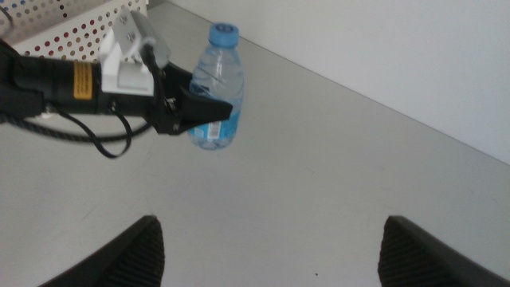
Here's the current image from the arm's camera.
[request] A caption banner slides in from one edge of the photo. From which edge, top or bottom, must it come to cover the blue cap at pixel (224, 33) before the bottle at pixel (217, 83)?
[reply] top
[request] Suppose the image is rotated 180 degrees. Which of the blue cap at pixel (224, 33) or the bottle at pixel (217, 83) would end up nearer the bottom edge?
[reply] the blue cap
